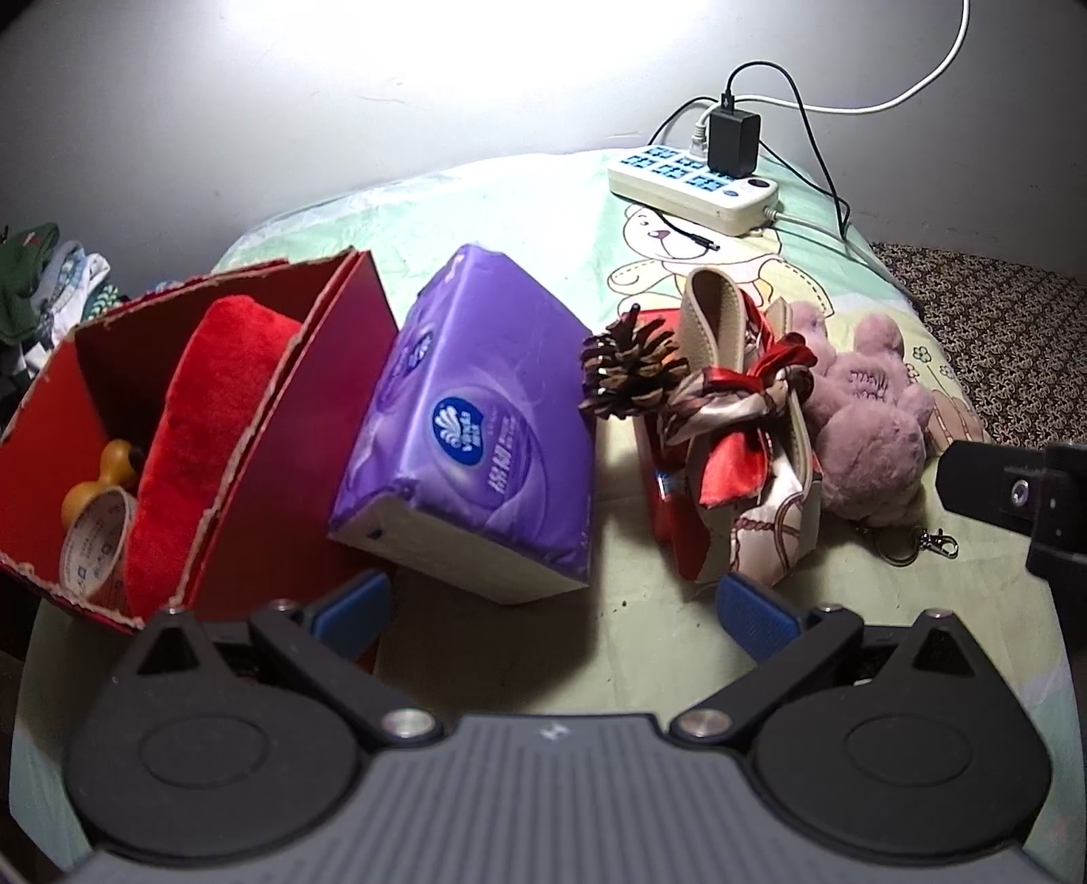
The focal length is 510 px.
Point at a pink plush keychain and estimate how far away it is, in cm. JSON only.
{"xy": [866, 415], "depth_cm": 21.2}
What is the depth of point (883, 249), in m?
0.592
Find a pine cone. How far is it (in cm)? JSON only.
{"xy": [632, 369], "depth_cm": 20.7}
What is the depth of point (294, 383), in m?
0.160
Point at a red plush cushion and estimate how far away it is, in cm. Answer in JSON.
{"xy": [236, 348], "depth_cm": 16.1}
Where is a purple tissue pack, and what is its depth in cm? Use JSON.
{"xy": [466, 483], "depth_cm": 16.6}
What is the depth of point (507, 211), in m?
0.461
